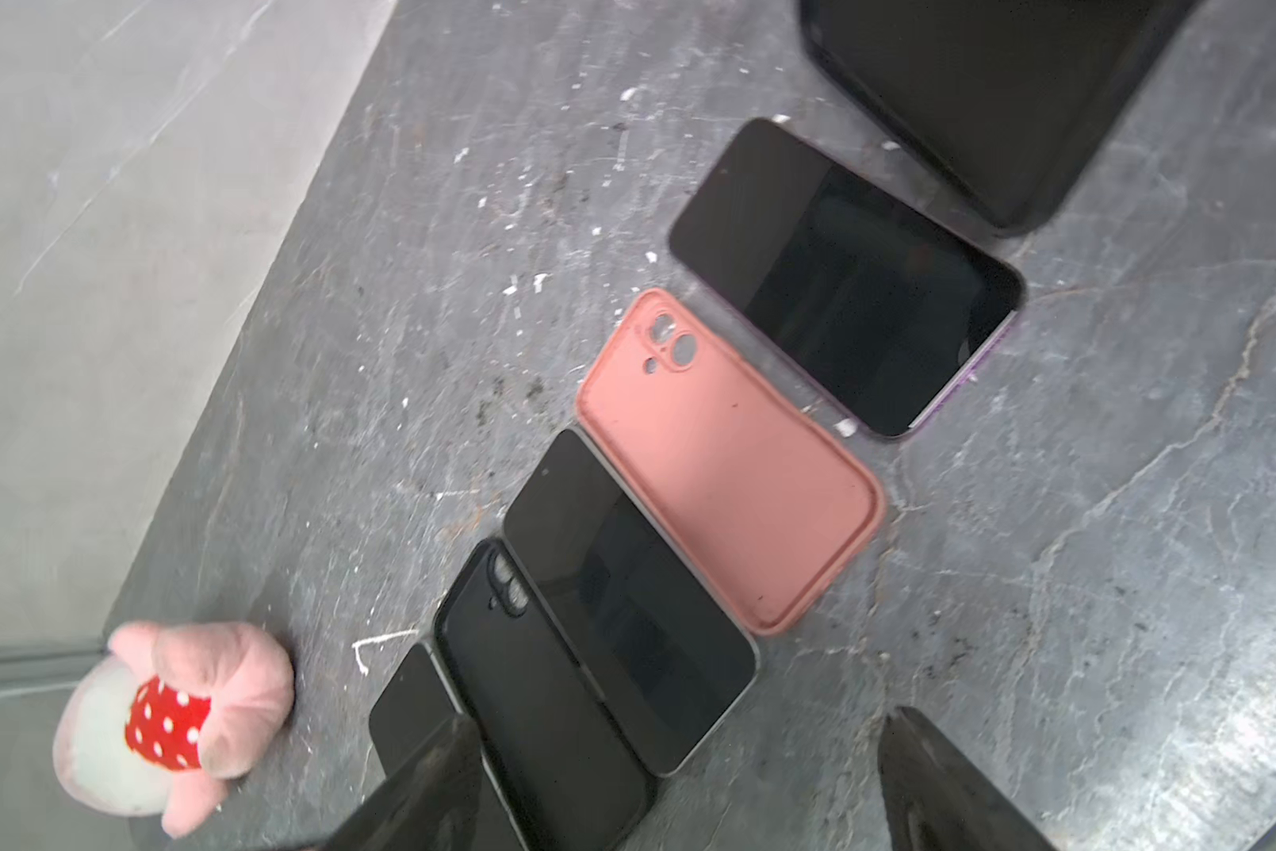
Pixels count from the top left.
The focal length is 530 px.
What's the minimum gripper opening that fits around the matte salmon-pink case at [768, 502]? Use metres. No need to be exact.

0.08 m

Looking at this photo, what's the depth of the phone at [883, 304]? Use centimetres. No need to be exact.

21 cm

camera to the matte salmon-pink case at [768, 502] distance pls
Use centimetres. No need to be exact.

22 cm

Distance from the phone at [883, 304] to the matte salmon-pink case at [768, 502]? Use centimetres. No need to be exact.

9 cm

